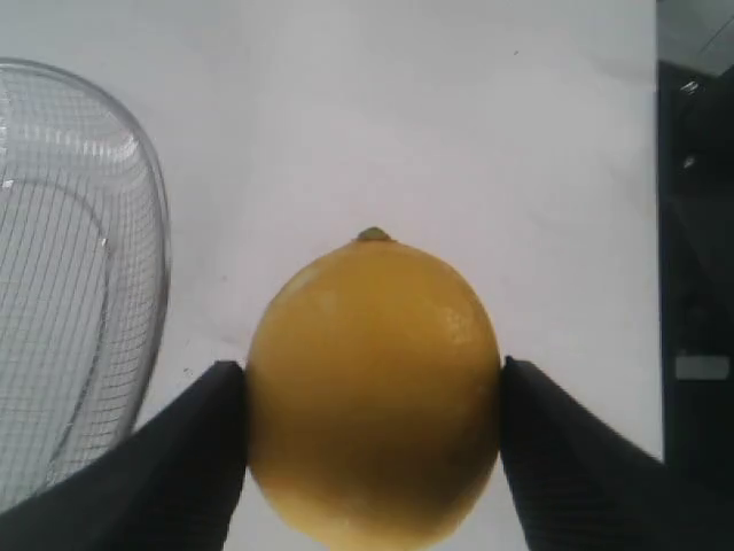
Of point x=540, y=295 and point x=610, y=23, the one sitting further away is point x=610, y=23.
Of the yellow lemon at x=373, y=380 and point x=139, y=217, the one sitting further away is point x=139, y=217.
Of point x=594, y=429 and point x=286, y=300, the one sitting further away is point x=286, y=300.
